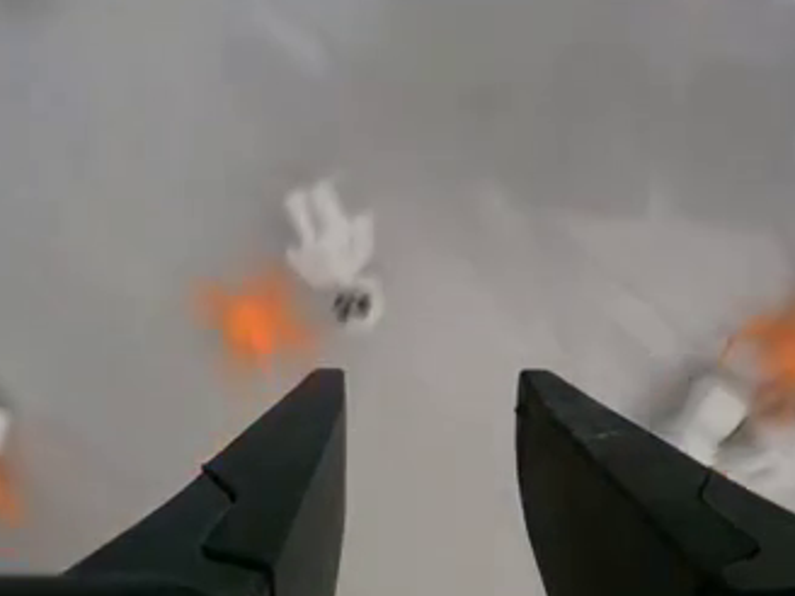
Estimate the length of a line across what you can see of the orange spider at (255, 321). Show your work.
True size ≈ 1.9 cm
Edge pixels: (242, 290), (272, 359)
Apparent size = √((272 - 242)² + (359 - 290)²) = 75 px
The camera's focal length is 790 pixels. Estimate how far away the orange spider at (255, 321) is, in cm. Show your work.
Depth = focal length · true size / apparent size = 790 · 1.9 / 75 = 20.0 cm
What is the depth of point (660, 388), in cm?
18.5
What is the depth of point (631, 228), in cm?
17.3
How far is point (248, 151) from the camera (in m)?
0.18
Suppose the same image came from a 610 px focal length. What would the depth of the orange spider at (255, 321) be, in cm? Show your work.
Depth = focal length · true size / apparent size = 610 · 1.9 / 75 = 15.5 cm
